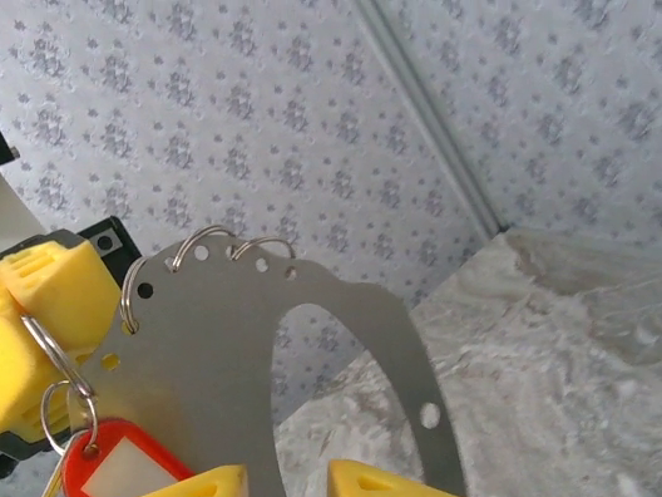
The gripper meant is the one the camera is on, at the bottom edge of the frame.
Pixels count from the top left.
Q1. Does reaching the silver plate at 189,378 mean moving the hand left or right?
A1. Should be left.

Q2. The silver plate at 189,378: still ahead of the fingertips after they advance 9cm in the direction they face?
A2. Nope

